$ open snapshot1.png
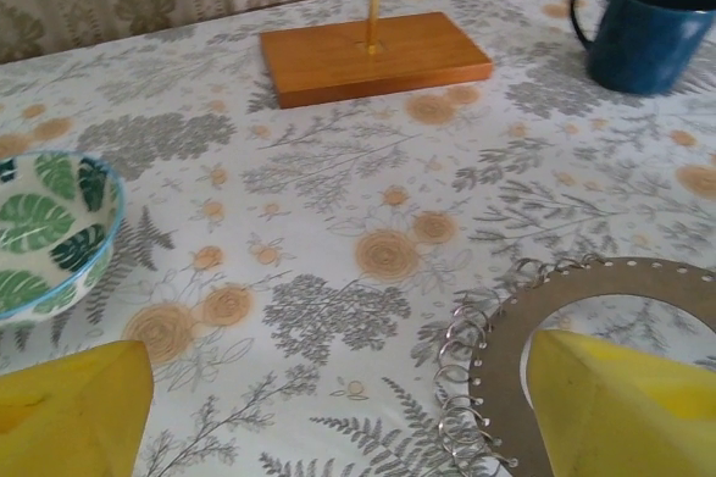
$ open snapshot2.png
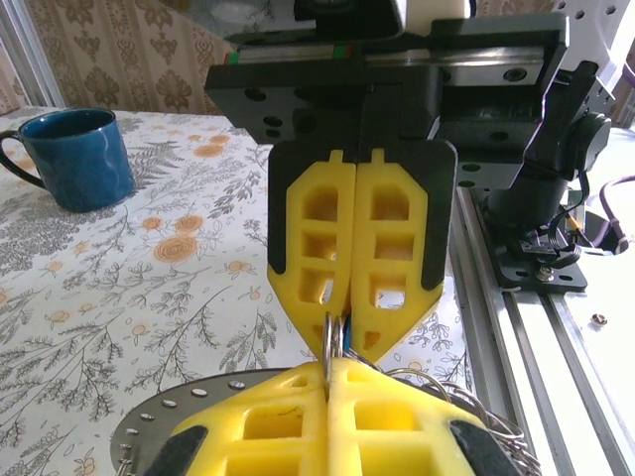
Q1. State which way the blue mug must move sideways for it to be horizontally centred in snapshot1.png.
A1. left

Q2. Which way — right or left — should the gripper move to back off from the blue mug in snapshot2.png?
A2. right

